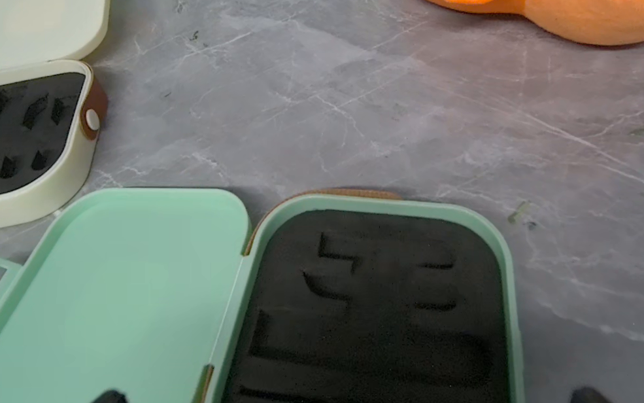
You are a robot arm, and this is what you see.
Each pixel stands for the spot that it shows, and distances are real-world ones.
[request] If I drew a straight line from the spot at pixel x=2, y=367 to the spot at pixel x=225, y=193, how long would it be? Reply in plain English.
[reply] In the real scene, the spot at pixel x=2, y=367 and the spot at pixel x=225, y=193 are separated by 115 mm, point to point.
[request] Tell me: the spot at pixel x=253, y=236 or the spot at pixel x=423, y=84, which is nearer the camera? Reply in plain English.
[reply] Of the spot at pixel x=253, y=236 and the spot at pixel x=423, y=84, the lower depth value goes to the spot at pixel x=253, y=236.
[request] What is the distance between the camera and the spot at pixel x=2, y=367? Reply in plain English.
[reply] The depth of the spot at pixel x=2, y=367 is 191 mm.
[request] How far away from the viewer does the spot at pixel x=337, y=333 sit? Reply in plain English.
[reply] Looking through the camera, the spot at pixel x=337, y=333 is about 177 mm away.
